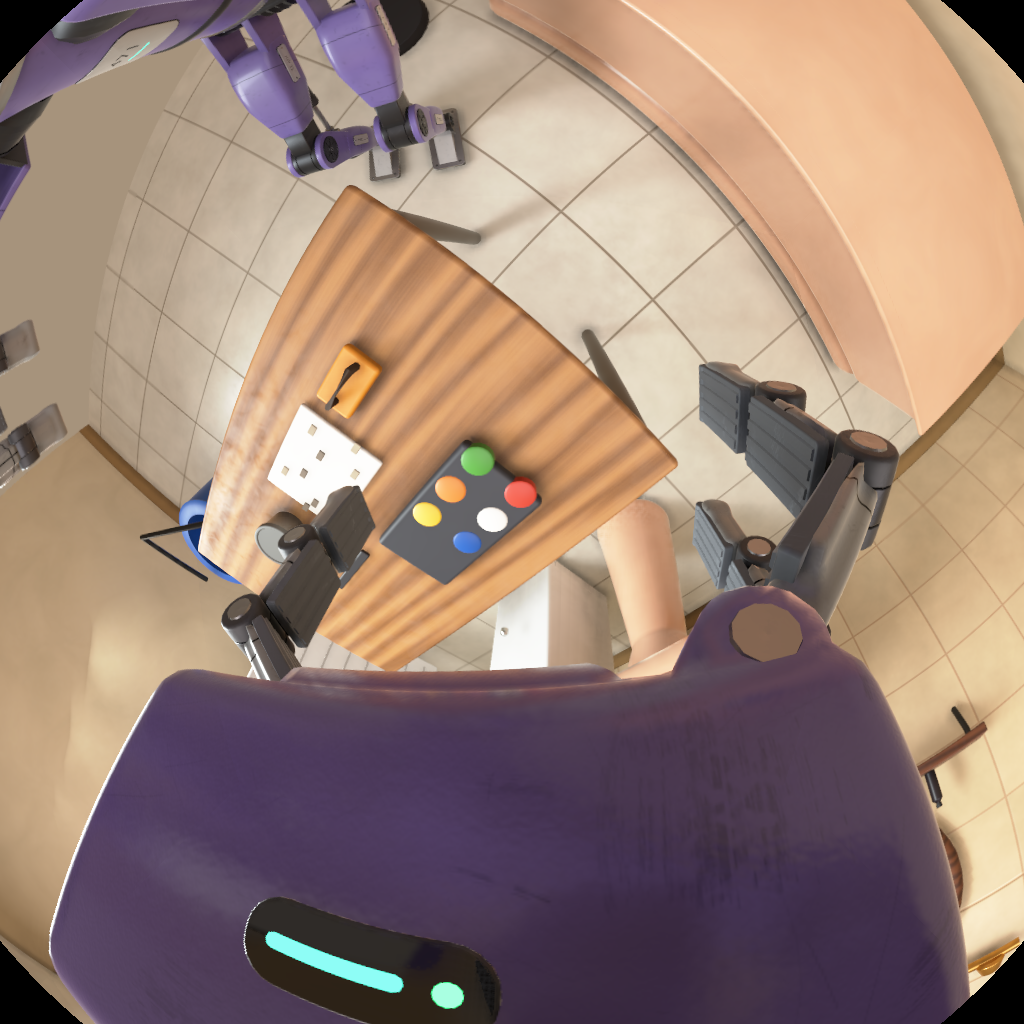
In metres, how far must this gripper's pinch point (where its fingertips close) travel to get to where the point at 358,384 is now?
0.410

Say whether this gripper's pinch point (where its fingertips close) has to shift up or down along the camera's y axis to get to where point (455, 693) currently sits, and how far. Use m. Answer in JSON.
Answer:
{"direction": "down", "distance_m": 0.028}

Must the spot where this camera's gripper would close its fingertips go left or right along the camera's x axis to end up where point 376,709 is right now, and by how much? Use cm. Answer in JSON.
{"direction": "left", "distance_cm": 1.7}

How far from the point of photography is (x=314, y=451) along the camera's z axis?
545 millimetres

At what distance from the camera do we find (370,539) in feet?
2.134

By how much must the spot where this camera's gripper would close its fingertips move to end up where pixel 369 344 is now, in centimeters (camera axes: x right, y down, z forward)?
(-18.4, -20.0, 30.9)

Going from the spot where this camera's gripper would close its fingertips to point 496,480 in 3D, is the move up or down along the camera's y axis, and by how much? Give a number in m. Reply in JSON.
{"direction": "up", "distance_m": 0.031}

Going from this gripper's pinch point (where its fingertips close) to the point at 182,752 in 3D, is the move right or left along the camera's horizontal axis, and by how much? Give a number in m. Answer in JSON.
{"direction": "left", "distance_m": 0.040}

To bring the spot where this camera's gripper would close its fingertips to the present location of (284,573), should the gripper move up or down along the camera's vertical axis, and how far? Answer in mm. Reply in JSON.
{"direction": "down", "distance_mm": 29}

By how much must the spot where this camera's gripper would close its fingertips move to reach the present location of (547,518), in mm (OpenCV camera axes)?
(48, 20, 450)

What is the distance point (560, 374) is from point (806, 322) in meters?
1.254

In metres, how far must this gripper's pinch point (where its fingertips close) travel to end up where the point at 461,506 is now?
0.424

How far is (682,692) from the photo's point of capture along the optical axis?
28 millimetres

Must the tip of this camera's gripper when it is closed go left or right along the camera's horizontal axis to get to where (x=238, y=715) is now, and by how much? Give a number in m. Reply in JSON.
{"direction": "left", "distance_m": 0.034}

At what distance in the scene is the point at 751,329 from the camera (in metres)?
1.108

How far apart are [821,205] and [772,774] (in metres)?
1.046

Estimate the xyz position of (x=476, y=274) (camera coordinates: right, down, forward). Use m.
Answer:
(-0.040, -0.270, 0.403)

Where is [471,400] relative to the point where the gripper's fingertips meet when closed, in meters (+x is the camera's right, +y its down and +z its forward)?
(-0.056, -0.130, 0.348)

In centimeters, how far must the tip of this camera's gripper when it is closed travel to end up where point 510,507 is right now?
41.2

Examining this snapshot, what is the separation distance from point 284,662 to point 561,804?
0.078 meters
